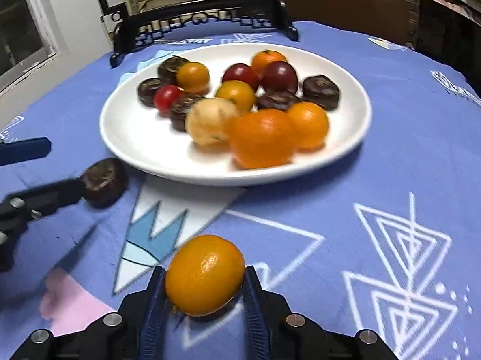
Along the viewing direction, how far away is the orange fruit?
0.103 meters.
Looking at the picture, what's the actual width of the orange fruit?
0.039 meters.
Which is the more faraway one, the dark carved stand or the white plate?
The dark carved stand.
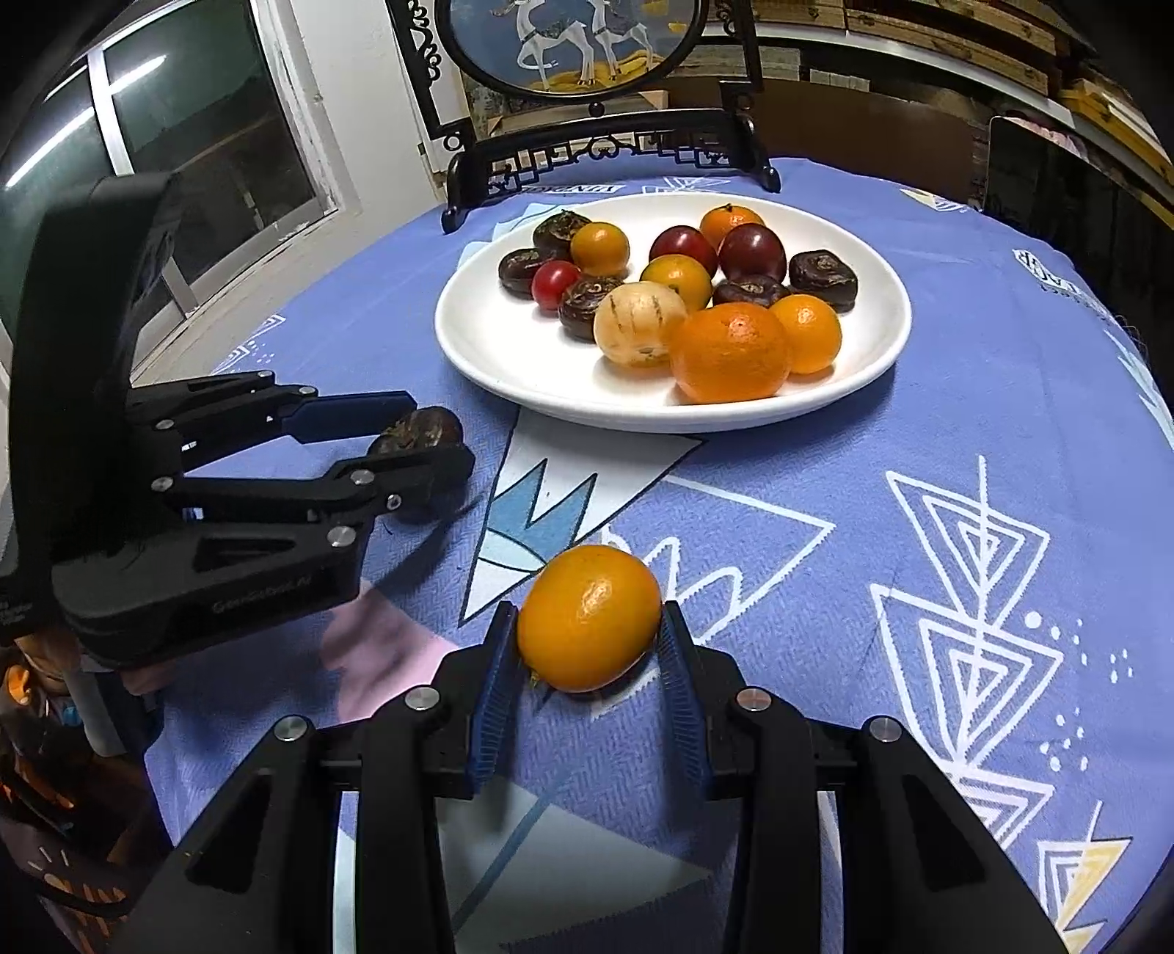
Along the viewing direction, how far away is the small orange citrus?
0.103 meters.
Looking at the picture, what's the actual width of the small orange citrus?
0.033 meters.
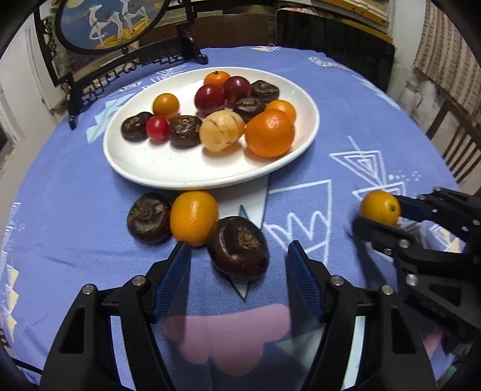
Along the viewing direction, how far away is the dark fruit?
0.104 meters.
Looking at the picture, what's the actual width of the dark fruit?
0.042 meters.
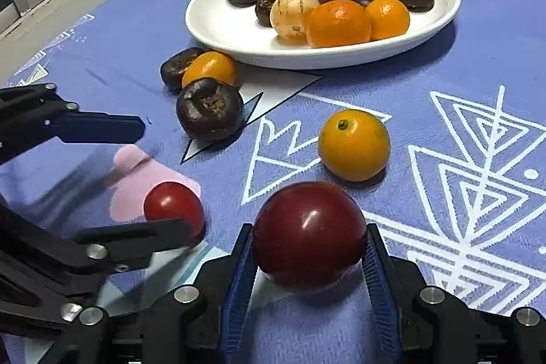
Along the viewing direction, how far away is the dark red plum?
0.097 meters.
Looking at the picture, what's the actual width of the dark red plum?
0.037 meters.
